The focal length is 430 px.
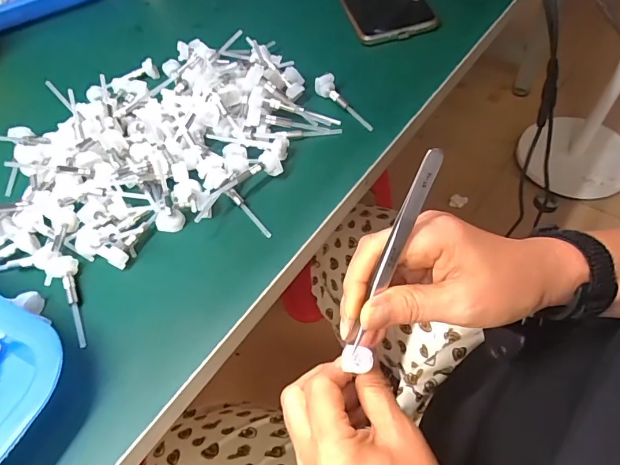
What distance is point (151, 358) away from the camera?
272mm

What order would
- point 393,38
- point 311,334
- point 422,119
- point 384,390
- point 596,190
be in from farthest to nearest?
point 596,190
point 311,334
point 393,38
point 422,119
point 384,390

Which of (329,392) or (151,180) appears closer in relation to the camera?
(329,392)

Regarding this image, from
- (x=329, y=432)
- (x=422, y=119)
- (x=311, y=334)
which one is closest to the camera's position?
(x=329, y=432)

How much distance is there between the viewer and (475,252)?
0.24 meters

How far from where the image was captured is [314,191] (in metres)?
0.32

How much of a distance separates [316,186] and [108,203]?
0.15 meters

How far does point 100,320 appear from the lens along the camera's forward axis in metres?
0.28

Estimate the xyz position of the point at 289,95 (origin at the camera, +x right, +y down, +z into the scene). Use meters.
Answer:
(-0.017, -0.118, 0.371)

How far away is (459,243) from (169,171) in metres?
0.21

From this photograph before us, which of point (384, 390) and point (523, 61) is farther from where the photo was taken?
point (523, 61)

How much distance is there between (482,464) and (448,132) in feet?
3.53

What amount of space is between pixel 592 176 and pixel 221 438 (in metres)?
1.09

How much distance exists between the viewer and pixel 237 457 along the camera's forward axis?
451 mm

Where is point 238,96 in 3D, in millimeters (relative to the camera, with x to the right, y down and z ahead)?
(-58, -110, 351)

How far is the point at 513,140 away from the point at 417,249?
1210mm

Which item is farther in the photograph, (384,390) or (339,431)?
(384,390)

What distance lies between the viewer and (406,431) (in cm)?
24.4

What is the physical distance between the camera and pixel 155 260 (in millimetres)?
304

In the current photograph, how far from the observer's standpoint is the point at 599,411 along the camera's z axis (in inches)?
9.28

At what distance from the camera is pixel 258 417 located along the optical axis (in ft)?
1.64

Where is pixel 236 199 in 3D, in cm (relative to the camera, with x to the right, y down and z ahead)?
(-5.4, -2.4, 31.6)

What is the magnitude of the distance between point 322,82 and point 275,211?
12.8 centimetres
